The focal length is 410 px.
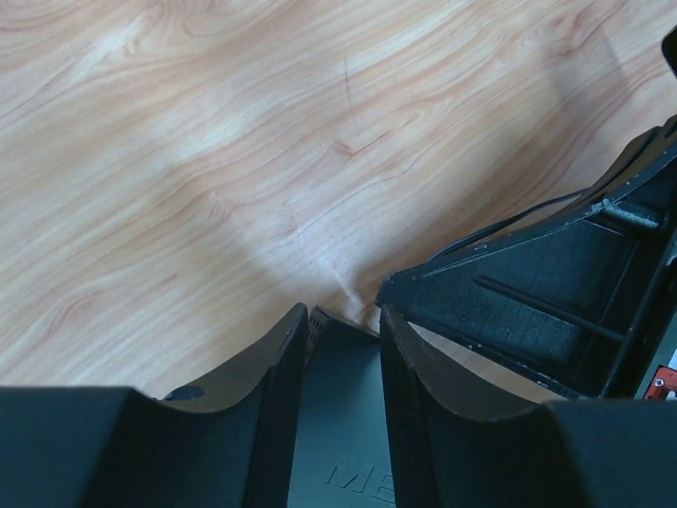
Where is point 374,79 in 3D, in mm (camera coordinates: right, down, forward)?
(12, -72, 168)

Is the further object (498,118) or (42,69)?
(498,118)

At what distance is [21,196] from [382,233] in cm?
12.9

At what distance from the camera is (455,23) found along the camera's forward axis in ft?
0.582

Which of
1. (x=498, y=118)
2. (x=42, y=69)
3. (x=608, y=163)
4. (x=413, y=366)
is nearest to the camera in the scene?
(x=413, y=366)

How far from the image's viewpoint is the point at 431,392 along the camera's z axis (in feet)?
0.235

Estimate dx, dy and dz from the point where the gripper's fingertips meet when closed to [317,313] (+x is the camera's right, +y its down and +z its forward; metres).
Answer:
(-0.009, 0.001, 0.006)

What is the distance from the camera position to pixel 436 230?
0.596 ft

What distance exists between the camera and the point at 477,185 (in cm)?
18.6

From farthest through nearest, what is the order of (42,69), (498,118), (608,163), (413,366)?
(608,163), (498,118), (42,69), (413,366)

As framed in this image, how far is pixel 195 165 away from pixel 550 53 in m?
0.170

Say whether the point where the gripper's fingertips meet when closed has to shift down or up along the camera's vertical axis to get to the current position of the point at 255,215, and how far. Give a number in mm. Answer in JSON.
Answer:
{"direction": "up", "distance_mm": 36}

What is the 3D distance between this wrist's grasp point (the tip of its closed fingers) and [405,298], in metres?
0.024

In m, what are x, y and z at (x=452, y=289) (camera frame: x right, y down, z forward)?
(0.039, 0.012, 0.149)

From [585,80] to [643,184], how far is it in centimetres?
9.8

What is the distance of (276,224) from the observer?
0.527ft

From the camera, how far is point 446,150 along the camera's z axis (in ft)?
0.593

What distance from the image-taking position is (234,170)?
0.154 m

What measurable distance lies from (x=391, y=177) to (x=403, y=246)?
0.030m

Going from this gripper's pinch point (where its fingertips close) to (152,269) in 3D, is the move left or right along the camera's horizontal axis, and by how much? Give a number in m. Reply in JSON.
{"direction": "left", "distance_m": 0.068}

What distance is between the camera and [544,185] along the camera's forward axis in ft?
0.649

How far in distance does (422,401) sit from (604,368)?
3.80 inches

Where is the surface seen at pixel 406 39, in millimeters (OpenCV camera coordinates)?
(26, -91, 171)

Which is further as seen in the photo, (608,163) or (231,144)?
(608,163)

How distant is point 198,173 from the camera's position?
0.151 metres

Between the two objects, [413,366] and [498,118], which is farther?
[498,118]

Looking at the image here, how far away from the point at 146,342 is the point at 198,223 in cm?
4.7
